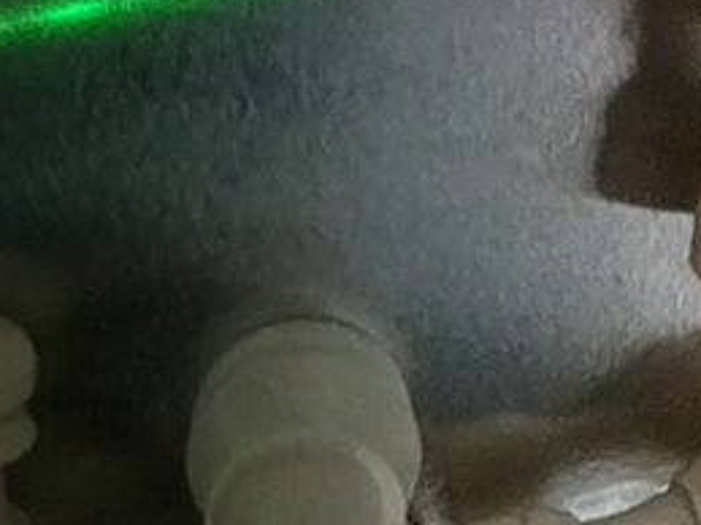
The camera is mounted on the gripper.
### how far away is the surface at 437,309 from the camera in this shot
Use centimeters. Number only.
7.4

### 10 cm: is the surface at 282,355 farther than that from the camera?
no

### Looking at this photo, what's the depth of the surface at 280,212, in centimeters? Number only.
7.1

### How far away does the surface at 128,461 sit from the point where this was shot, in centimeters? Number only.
7.6

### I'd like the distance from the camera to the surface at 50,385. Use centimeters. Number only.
7.3

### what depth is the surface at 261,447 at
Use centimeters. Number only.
6.0

